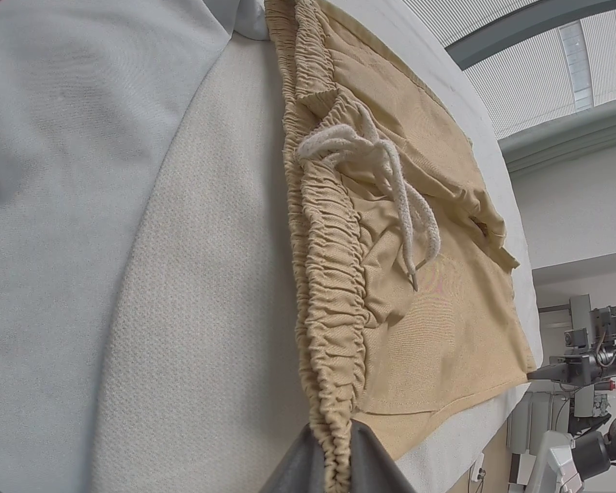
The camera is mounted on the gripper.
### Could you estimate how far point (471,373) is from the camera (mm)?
215 millimeters

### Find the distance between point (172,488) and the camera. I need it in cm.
6.1 centimeters

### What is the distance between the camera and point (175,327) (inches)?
3.5 inches

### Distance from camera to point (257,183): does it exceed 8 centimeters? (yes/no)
Yes

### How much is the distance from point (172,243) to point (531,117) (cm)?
201.8 centimeters

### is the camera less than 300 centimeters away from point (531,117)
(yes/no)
Yes

